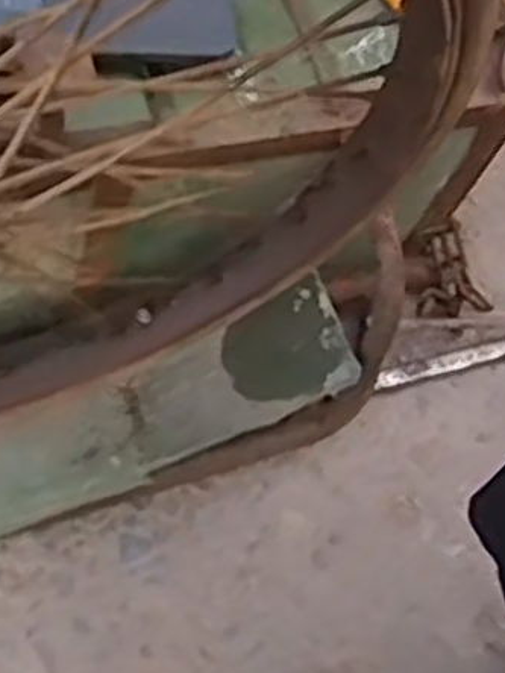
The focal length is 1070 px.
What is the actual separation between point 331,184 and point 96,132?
0.482 ft

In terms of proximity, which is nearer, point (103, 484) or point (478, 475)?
point (103, 484)

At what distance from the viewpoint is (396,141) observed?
575 mm

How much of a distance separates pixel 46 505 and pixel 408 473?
1.015ft

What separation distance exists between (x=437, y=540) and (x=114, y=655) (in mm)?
269

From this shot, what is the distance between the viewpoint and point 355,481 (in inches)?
37.07

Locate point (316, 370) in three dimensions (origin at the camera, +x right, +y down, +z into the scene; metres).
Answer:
(0.047, 0.023, 0.784)

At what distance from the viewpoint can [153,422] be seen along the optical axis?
829 millimetres

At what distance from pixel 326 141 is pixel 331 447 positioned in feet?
1.091

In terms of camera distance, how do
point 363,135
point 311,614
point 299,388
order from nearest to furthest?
point 363,135
point 299,388
point 311,614

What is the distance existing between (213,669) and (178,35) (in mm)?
486

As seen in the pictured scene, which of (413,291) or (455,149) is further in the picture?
(413,291)

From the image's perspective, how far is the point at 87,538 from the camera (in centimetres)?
92.4

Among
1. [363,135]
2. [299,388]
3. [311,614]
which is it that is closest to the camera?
[363,135]

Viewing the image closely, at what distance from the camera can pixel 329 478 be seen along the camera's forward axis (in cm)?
94.7

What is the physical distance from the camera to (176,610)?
89.4 centimetres

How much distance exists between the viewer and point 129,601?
0.904 metres

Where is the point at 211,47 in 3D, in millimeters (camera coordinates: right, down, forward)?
(-27, -183, 668)

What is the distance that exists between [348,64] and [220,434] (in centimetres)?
28.4

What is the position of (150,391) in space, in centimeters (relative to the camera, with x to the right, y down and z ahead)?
(-7.4, 3.8, 83.7)

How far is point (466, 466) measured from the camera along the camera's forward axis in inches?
36.89

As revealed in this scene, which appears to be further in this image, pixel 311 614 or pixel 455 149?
pixel 311 614

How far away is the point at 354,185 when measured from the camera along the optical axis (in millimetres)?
616
